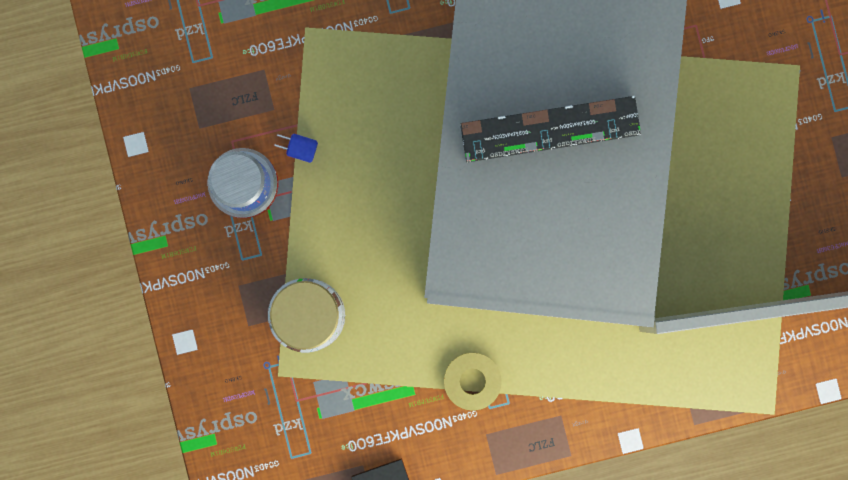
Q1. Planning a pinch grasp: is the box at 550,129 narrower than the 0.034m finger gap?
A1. no

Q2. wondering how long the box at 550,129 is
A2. approx. 0.20m

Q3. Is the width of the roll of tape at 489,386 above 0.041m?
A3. yes

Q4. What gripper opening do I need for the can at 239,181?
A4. approx. 0.07m

